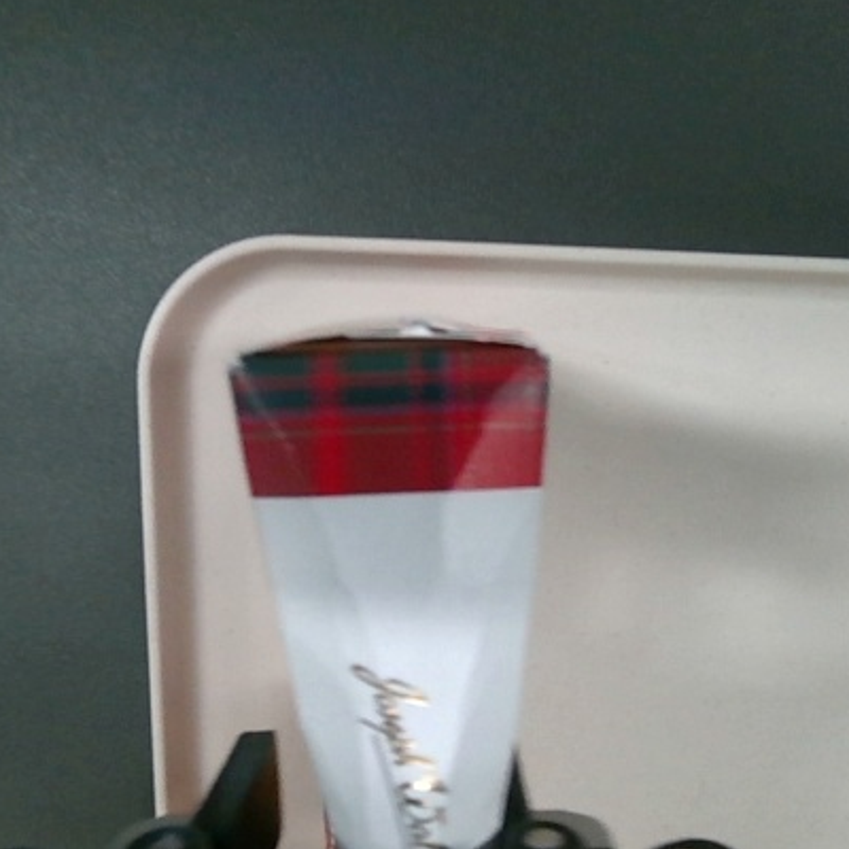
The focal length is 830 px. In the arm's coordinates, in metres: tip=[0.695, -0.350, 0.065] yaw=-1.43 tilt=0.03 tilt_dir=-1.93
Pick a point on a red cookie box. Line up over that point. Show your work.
Red cookie box: pixel (391, 620)
Going straight down, the gripper lands at: (367, 766)
Error right in the picture ≈ 0.006 m
Error up in the picture ≈ 0.049 m
Picture right, in the arm's axes = (cos(yaw), sin(yaw)) = (cos(-1.43), sin(-1.43)) = (0.140, -0.990)
Picture up, in the arm's axes = (-sin(yaw), cos(yaw)) = (0.990, 0.140)
Move = error right * picture right + error up * picture up = 0.006 * (0.140, -0.990) + 0.049 * (0.990, 0.140) = (0.049, 0.001) m
New position = tip + move = (0.695, -0.350) + (0.049, 0.001) = (0.744, -0.349) m
Distance to move = sqrt(0.049^2 + 0.001^2) = 0.049 m
Lined up before the move (within 0.02 m)? 0.049 >= 0.02, so no
